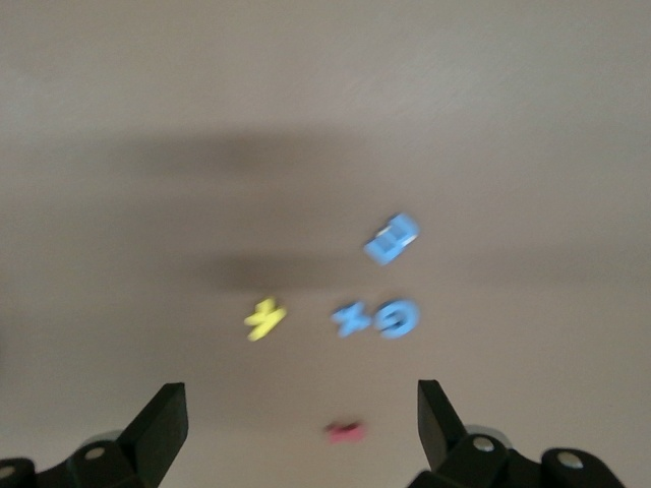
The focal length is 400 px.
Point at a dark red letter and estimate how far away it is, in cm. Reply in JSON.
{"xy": [345, 432], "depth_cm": 37.3}
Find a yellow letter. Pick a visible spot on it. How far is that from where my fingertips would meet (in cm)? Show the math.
Where the fingertips would meet: pixel (301, 388), depth ≈ 16.4 cm
Yellow letter: pixel (267, 318), depth ≈ 33.4 cm
Ahead = object depth - fingertip depth = 33.4 - 16.4 = 17.0 cm
Right of the fingertips ≈ -4.1 cm
Down from the fingertips ≈ 0.2 cm
Distance = √(ahead² + right² + down²) = √(17.0² + (-4.1)² + 0.2²) = 17.5 cm
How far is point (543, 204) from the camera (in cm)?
30.7
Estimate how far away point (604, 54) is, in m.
0.274
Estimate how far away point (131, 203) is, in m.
0.315
